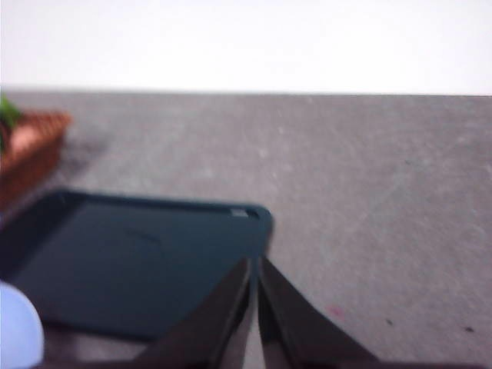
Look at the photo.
The side-to-side move that centers the gripper on the wicker basket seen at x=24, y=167 is 26.2cm to the left.
In camera coordinates, the wicker basket has a depth of 40.1cm.
